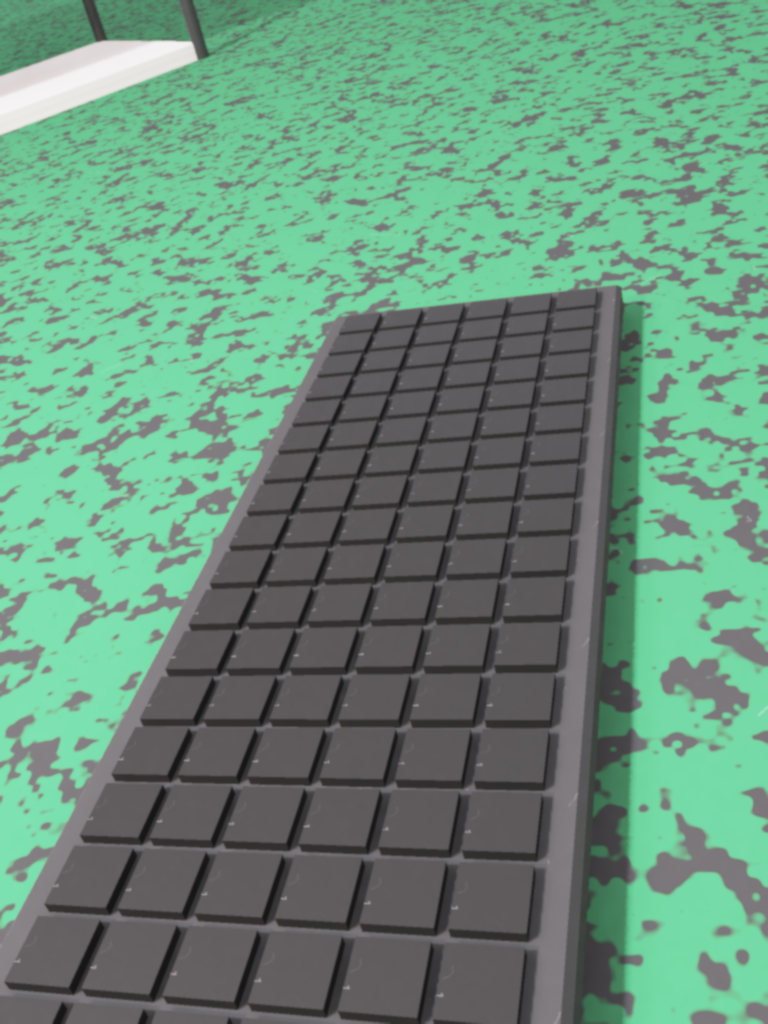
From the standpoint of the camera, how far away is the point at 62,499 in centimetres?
43.1

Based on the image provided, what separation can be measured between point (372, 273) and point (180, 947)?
39.8 centimetres

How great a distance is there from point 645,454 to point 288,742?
0.171m

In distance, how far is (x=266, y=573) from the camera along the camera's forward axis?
0.334 meters

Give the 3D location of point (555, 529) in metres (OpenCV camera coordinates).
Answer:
(0.051, 0.005, 0.315)

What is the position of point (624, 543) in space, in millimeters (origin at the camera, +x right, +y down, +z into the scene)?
(75, 10, 330)

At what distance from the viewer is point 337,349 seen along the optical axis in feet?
1.479

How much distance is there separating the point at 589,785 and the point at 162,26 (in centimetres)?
147.9

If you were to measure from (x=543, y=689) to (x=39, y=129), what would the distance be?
99.1 centimetres

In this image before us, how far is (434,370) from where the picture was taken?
0.416m

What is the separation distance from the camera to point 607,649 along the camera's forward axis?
0.965 feet

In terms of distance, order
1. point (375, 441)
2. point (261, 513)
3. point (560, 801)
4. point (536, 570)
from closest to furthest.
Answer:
point (560, 801), point (536, 570), point (261, 513), point (375, 441)

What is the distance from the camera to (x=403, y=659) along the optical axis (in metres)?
0.283

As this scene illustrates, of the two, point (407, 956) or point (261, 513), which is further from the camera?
point (261, 513)

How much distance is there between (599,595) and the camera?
29.4 centimetres

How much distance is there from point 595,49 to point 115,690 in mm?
715

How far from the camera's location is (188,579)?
36.6 cm

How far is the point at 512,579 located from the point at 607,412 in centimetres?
9.6

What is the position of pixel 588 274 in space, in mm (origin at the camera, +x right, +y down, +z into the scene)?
(96, -112, 499)

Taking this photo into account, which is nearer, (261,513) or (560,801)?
(560,801)

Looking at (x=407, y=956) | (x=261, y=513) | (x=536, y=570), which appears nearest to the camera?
(x=407, y=956)

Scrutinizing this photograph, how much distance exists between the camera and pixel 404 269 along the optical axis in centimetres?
55.3

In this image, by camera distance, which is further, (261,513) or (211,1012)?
(261,513)
